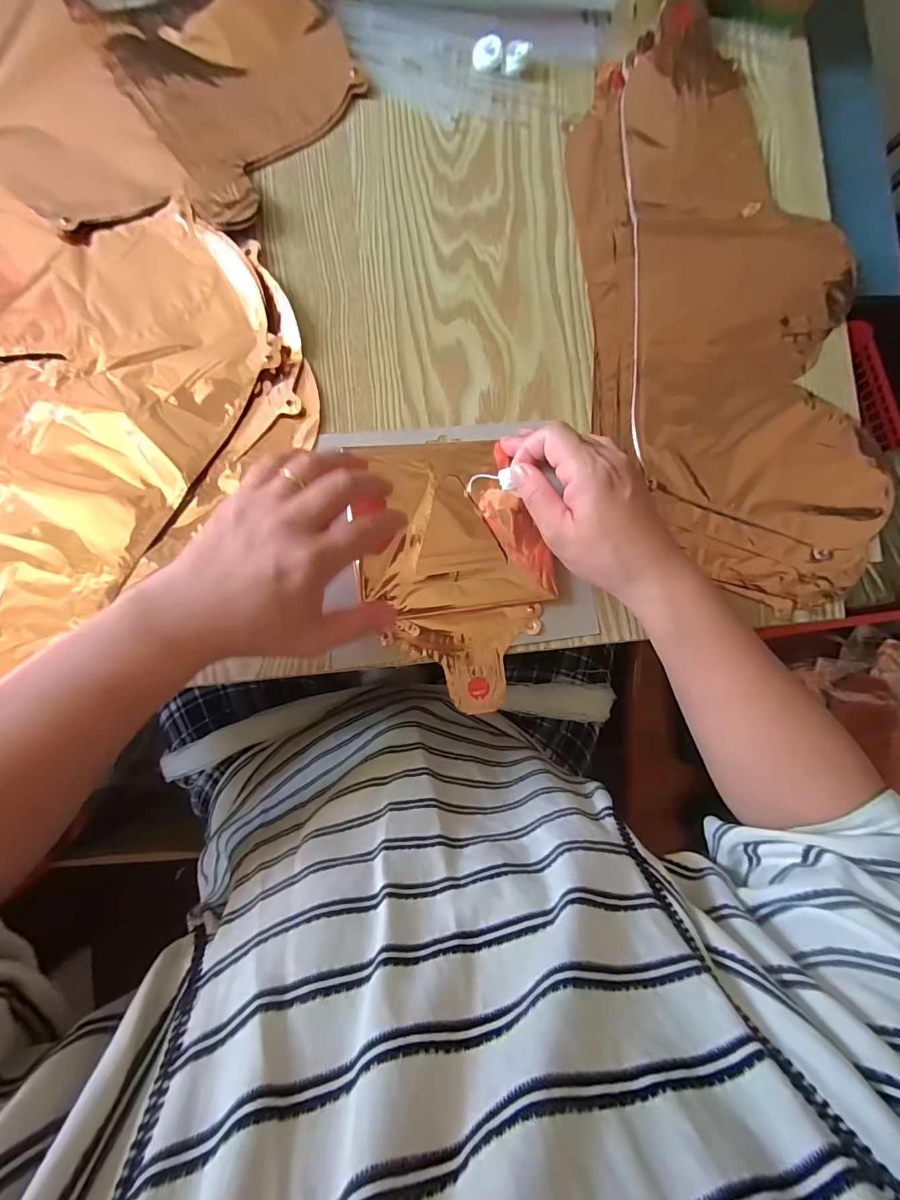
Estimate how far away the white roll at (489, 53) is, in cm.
36.1
